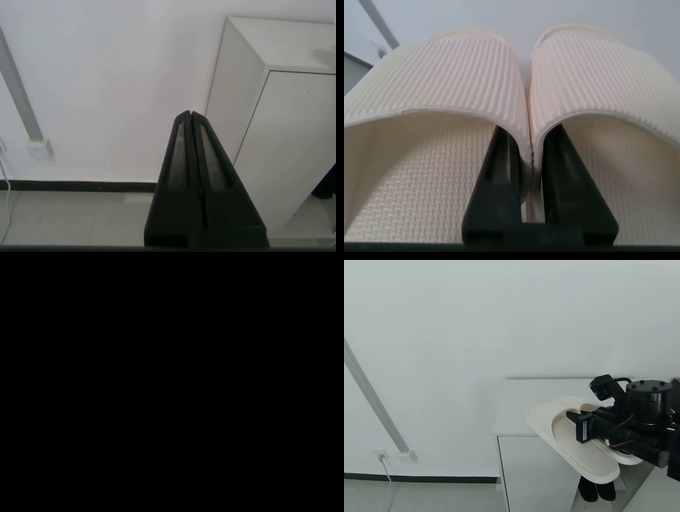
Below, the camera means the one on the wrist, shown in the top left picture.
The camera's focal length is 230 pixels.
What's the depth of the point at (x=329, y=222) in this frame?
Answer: Around 89.9 centimeters
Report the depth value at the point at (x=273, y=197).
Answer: Around 63.3 centimeters
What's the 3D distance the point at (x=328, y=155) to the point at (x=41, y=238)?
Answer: Around 104.7 centimeters
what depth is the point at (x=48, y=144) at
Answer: Around 86.9 centimeters
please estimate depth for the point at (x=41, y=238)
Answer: Around 91.4 centimeters
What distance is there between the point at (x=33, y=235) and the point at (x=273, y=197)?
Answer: Around 93.9 centimeters
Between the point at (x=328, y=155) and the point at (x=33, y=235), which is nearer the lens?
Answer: The point at (x=328, y=155)
